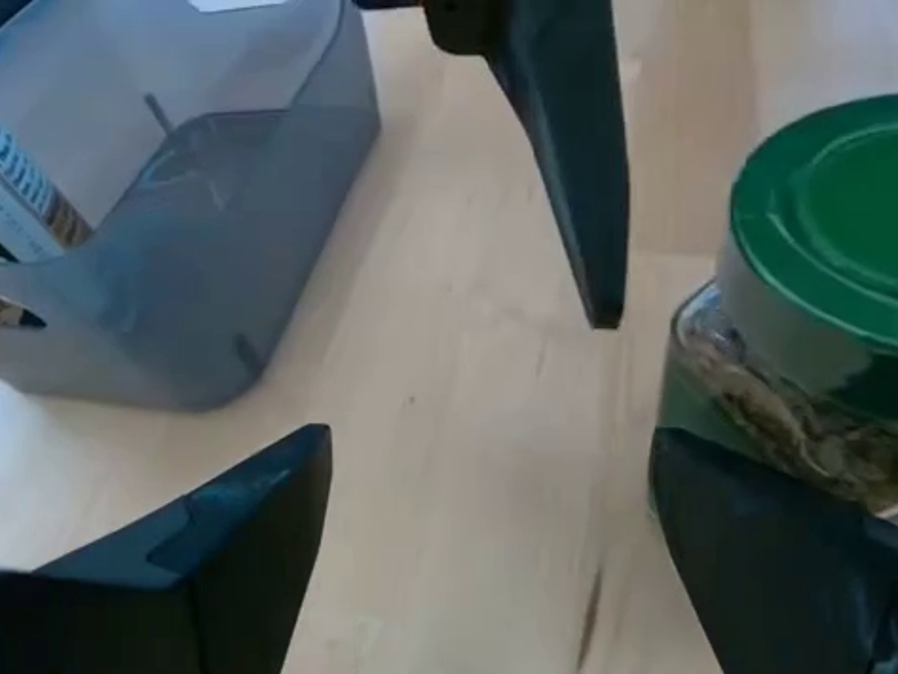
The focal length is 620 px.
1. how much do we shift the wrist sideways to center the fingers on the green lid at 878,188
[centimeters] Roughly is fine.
5 centimeters to the right.
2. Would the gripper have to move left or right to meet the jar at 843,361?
Right.
